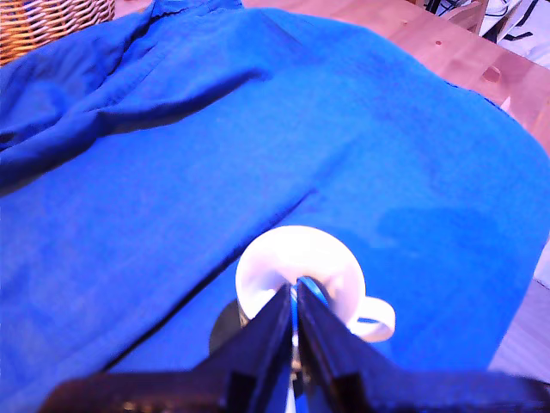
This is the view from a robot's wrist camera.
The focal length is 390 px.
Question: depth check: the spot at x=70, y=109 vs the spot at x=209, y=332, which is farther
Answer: spot at x=70, y=109

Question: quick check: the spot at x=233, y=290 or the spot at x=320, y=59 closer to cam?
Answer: spot at x=233, y=290

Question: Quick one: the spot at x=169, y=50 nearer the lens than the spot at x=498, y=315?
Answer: no

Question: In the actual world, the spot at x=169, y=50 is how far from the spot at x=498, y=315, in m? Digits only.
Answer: 0.423

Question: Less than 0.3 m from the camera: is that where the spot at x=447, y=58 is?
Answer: no

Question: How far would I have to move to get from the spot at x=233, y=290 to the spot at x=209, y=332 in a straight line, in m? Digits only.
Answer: 0.038

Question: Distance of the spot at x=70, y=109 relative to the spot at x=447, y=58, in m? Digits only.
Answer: 0.484

